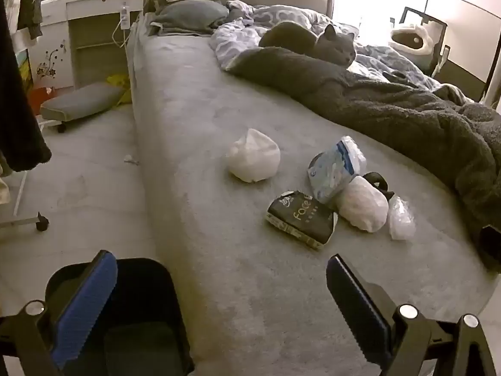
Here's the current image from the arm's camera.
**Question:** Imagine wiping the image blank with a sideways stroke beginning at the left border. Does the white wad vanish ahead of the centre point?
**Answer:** no

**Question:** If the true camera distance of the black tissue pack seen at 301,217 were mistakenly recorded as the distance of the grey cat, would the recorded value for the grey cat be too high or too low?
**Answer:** too low

